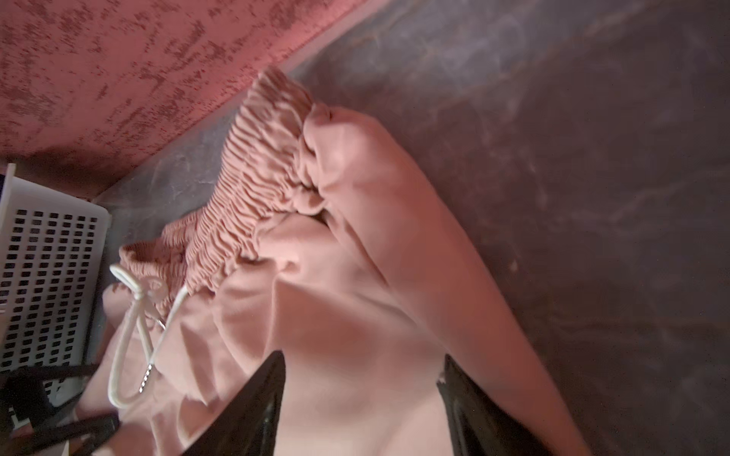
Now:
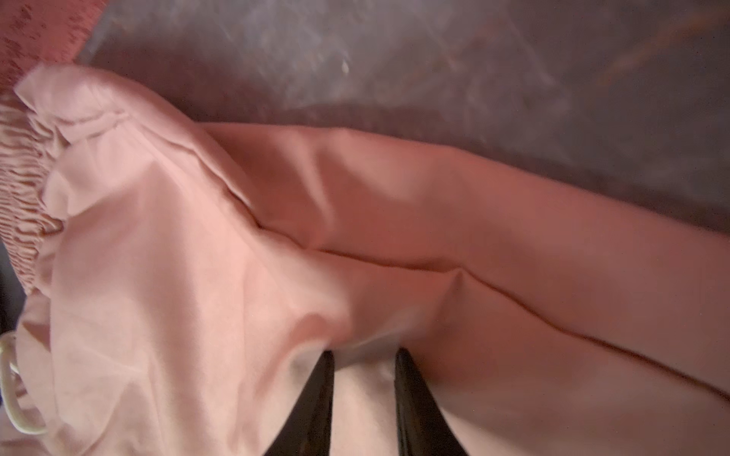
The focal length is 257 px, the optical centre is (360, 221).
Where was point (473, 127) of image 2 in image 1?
[682, 420]
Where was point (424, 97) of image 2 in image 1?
[614, 348]
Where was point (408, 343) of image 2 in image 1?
out of view
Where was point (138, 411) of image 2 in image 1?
out of view
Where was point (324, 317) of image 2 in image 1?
out of view
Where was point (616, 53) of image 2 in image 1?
out of view
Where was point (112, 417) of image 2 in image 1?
out of view
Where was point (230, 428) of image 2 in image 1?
out of view
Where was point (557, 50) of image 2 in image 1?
out of view
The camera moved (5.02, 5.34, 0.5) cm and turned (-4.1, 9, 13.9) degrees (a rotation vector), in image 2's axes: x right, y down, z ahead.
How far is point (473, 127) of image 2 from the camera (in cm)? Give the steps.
Same point in image 1: (682, 420)
Lens distortion: small, but non-square pixels can throw off triangulation
Depth ≈ 8.3 cm
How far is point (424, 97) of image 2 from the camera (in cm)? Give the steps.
Same point in image 1: (614, 348)
Lens distortion: small, but non-square pixels can throw off triangulation
Depth ≈ 8.9 cm
